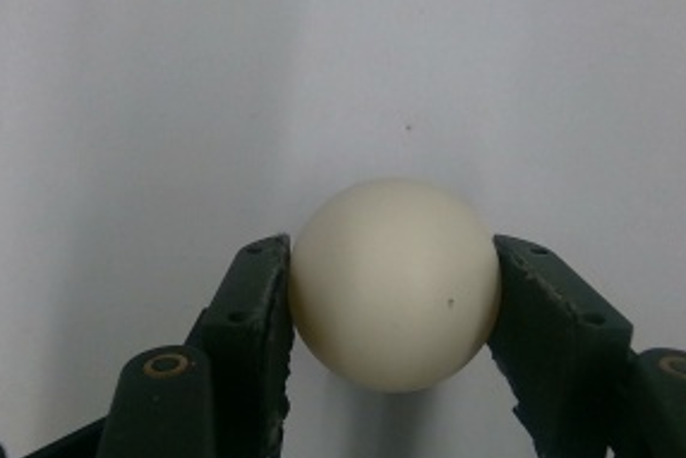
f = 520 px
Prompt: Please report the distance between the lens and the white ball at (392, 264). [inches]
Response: 2.9 in

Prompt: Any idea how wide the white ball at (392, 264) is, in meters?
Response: 0.033 m

